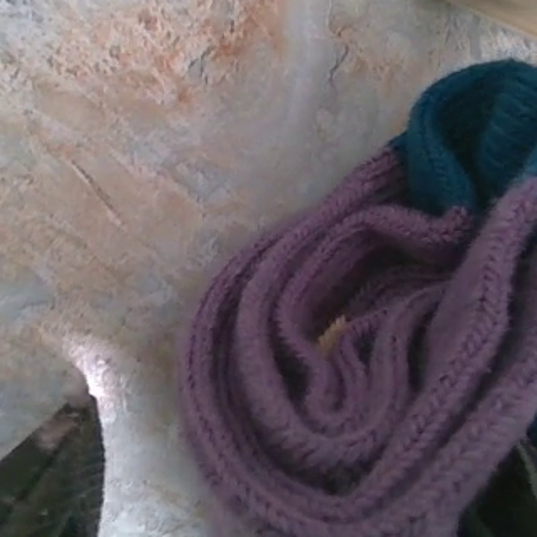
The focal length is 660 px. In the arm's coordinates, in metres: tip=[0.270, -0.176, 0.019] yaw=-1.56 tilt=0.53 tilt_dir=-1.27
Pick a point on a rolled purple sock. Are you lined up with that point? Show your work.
Rolled purple sock: at (377, 367)
Spot straight below the gripper: (266, 429)
Error right in the picture ≈ 0.005 m
Error up in the picture ≈ 0.019 m
Picture right, in the arm's axes = (cos(yaw), sin(yaw)) = (cos(-1.56), sin(-1.56)) = (0.011, -1.000)
Picture up, in the arm's axes = (-sin(yaw), cos(yaw)) = (1.000, 0.011)
Move = error right × picture right + error up × picture up = 0.005 × (0.011, -1.000) + 0.019 × (1.000, 0.011) = (0.019, -0.005) m
Goal = tip + move = (0.270, -0.176) + (0.019, -0.005) = (0.289, -0.181) m
Length of the move = √(0.019² + (-0.005)²) = 0.01965 m
Lined up (within 0.02 m)? 0.01965 < 0.02, so yes
